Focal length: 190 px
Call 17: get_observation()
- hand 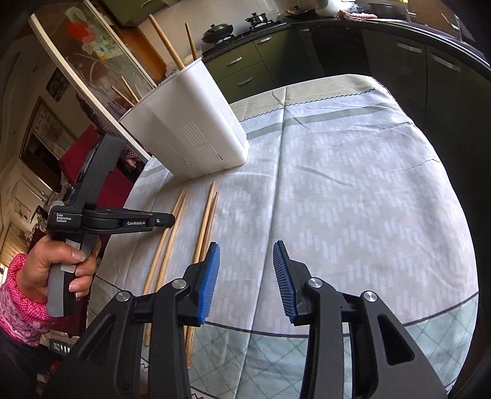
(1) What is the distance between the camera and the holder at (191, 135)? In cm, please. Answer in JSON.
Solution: {"result_cm": 23}
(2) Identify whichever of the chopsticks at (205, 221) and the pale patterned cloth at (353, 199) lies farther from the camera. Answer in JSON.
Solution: {"result": "chopsticks"}
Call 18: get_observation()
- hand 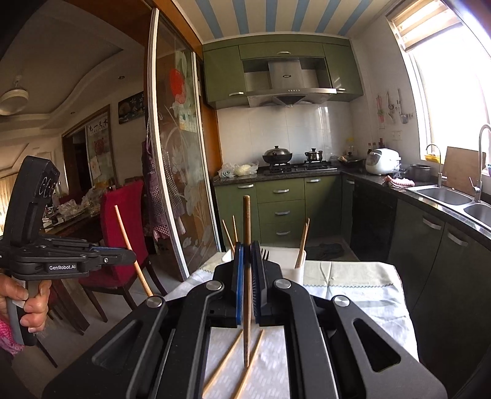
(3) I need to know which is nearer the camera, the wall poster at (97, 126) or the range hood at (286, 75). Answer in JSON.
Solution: {"result": "range hood"}
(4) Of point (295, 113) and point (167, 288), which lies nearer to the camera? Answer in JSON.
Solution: {"result": "point (167, 288)"}
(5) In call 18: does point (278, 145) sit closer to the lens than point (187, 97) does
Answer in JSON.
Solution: {"result": false}
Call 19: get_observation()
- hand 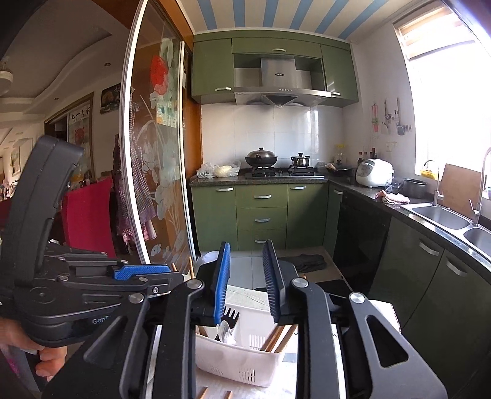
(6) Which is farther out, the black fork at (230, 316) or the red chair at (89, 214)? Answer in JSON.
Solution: {"result": "red chair"}
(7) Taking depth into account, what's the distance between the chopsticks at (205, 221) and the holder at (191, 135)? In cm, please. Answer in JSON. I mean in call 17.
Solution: {"result_cm": 12}
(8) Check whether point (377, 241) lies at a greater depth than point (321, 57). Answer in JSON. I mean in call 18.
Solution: {"result": false}
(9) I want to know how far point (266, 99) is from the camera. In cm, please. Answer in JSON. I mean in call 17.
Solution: {"result_cm": 38}
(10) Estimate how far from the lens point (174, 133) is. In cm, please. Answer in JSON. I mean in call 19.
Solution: {"result_cm": 134}
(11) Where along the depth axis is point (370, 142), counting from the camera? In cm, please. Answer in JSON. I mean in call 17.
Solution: {"result_cm": 19}
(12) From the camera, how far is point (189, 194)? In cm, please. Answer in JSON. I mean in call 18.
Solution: {"result_cm": 132}
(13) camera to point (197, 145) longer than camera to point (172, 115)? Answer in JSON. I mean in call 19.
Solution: {"result": true}
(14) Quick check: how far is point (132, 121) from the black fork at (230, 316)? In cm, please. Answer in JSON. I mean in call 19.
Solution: {"result_cm": 94}
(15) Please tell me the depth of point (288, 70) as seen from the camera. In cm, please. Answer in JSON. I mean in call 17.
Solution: {"result_cm": 141}
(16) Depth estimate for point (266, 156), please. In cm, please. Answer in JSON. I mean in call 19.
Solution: {"result_cm": 178}
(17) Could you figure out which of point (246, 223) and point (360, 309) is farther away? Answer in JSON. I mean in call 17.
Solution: {"result": "point (246, 223)"}
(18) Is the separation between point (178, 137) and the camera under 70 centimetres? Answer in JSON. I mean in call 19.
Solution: {"result": false}
